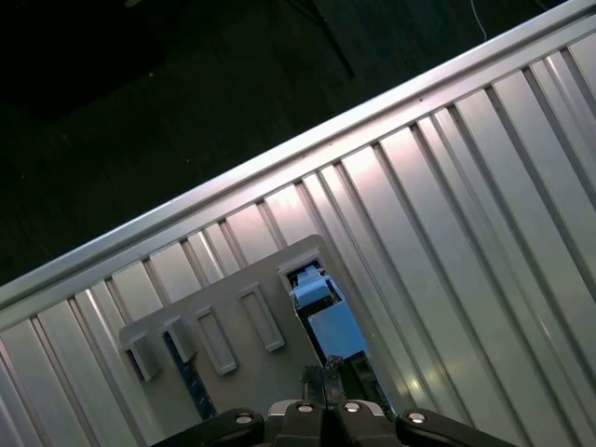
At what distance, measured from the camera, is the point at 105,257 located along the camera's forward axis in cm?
34.5

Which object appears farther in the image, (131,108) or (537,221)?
(131,108)

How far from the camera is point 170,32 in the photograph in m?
1.178

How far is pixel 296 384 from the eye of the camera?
32.6 centimetres

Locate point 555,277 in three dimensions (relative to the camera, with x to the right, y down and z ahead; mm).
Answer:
(238, 45, 337)

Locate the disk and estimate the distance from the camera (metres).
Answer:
[326,321], 0.192 metres

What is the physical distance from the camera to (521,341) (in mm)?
336

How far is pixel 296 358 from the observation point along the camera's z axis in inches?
12.82

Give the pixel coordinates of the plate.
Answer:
(234, 363)

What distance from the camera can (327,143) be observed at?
344 millimetres

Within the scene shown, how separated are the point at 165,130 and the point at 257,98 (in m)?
0.312

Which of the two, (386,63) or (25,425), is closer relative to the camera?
(25,425)

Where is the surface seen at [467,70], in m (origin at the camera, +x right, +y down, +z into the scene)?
(0.159, -0.148, 0.343)

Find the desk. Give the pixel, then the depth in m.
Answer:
(466, 185), 0.341 m

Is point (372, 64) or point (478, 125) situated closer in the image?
point (478, 125)

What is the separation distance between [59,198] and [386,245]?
3.911ft

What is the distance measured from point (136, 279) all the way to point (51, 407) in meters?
0.142

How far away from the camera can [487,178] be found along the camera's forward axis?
0.341 metres

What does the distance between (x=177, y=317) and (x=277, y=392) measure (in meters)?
0.112

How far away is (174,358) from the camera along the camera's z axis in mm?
302
